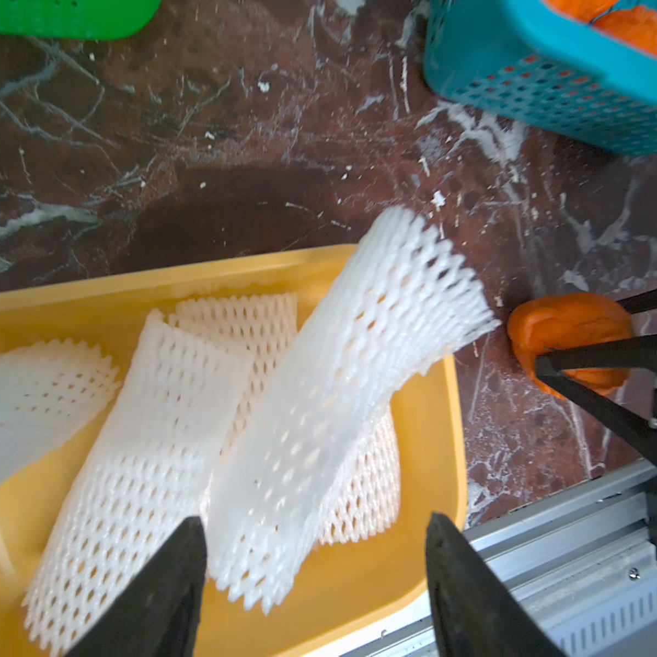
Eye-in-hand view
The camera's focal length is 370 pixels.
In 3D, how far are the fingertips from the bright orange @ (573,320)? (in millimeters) 209 millimeters
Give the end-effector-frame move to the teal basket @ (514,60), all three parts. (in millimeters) Right 94 millimeters / up 114 millimeters / forward 142 millimeters
